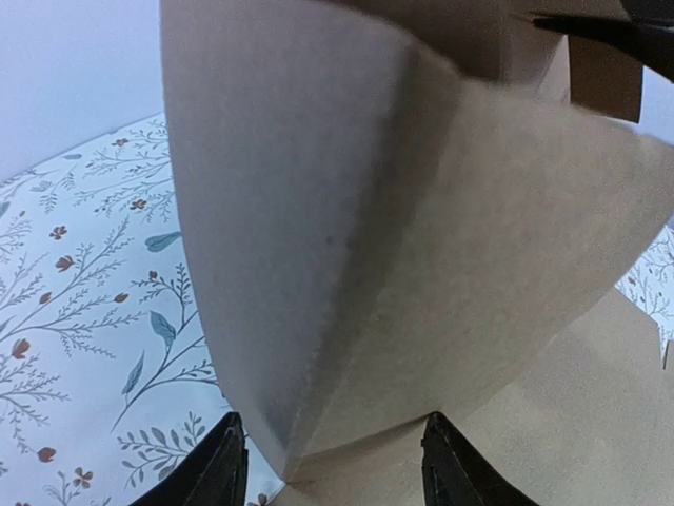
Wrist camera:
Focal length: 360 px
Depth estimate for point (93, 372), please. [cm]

Point (93, 372) sits about 16.6 cm away.

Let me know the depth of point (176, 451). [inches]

Roughly 5.8 in from the viewpoint.

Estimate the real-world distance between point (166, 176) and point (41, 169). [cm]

Straight line: 16.0 cm.

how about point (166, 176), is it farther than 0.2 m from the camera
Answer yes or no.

Yes

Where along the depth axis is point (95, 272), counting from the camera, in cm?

Roughly 21.5 cm from the viewpoint.

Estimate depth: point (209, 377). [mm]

It's 179 mm away.

